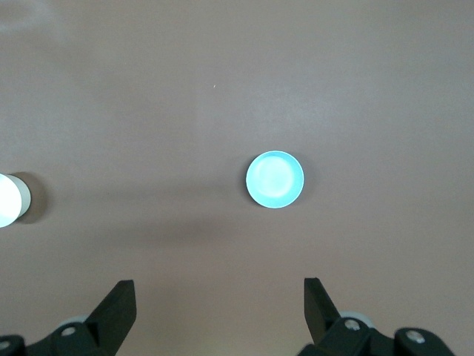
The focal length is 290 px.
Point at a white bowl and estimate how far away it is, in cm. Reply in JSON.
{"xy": [6, 200], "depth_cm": 61.1}
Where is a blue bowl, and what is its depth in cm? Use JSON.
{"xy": [274, 179], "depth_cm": 63.7}
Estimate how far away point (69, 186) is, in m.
0.653
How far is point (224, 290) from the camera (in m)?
0.677
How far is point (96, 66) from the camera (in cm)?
61.8
